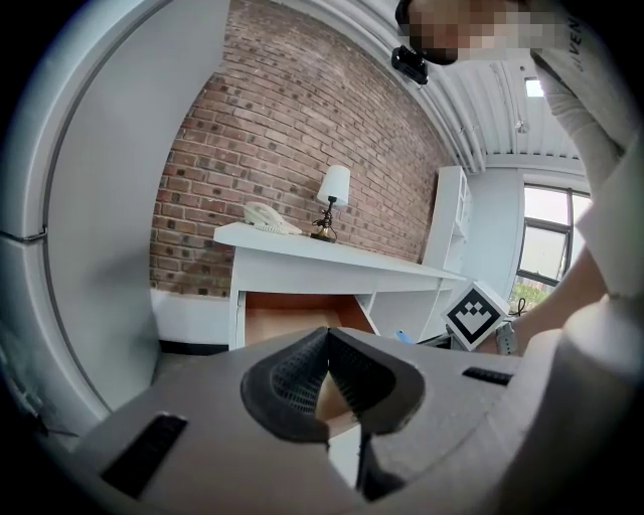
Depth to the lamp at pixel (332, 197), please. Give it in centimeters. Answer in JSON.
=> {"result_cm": 70.2}
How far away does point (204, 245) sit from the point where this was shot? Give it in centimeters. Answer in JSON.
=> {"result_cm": 58.6}
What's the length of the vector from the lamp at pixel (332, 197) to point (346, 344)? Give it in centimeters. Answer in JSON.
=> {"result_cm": 70.8}
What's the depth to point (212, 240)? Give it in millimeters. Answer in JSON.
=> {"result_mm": 601}
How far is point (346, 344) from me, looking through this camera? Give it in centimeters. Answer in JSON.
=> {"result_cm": 7.8}
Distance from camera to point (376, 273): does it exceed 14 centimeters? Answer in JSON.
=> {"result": true}
